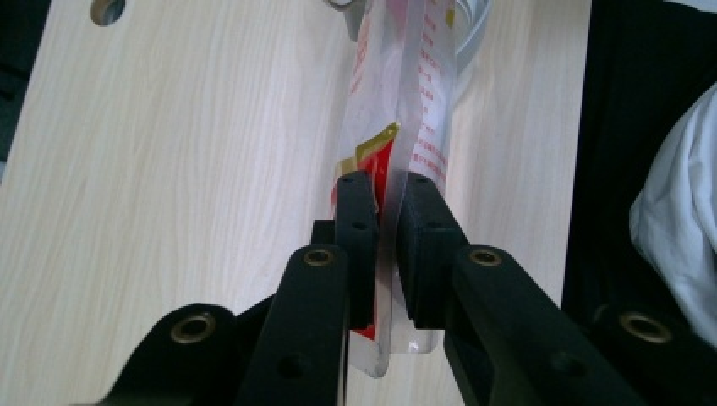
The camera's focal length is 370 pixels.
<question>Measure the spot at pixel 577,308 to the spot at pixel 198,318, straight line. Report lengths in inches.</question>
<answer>~16.1 in.</answer>
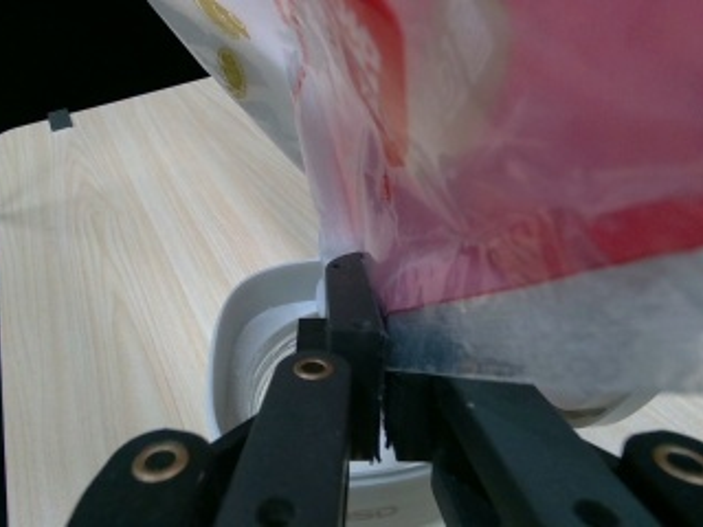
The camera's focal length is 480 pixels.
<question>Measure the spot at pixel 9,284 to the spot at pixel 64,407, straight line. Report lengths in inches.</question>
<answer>~4.8 in.</answer>
